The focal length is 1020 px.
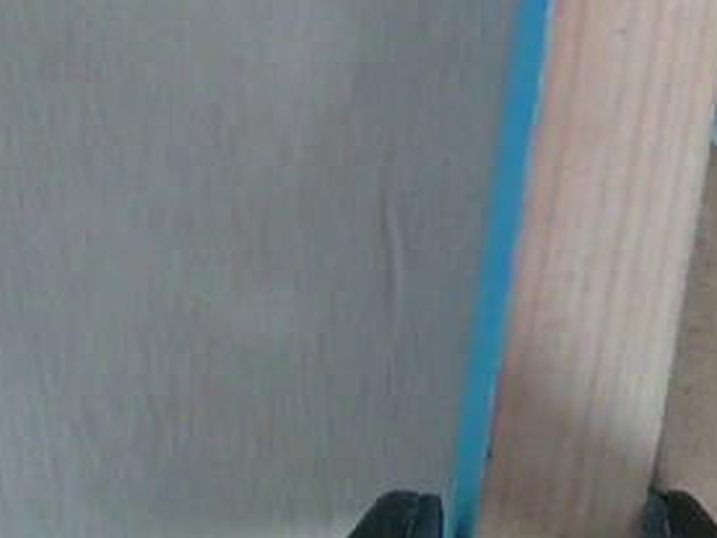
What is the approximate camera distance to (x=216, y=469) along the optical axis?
106 mm

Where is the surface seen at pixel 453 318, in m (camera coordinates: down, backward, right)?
(0.005, -0.101, 0.010)

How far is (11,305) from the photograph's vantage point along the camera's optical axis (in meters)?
0.102

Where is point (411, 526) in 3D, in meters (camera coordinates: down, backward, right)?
(0.021, -0.085, 0.005)

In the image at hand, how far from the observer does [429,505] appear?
9.1 cm

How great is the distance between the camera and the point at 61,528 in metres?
0.109

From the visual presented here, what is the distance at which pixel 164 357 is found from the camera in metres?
0.103

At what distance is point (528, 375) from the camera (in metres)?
0.079

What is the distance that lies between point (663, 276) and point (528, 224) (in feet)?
0.037

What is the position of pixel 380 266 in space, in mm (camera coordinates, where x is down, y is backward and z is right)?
(0, -100, 2)

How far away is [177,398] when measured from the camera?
104 millimetres

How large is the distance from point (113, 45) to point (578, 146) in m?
0.046

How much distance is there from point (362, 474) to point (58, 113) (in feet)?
0.149

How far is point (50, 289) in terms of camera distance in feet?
0.334

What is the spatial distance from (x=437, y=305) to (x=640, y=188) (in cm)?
3.2

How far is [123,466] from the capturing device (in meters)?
0.106

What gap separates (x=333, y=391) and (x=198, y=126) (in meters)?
0.029
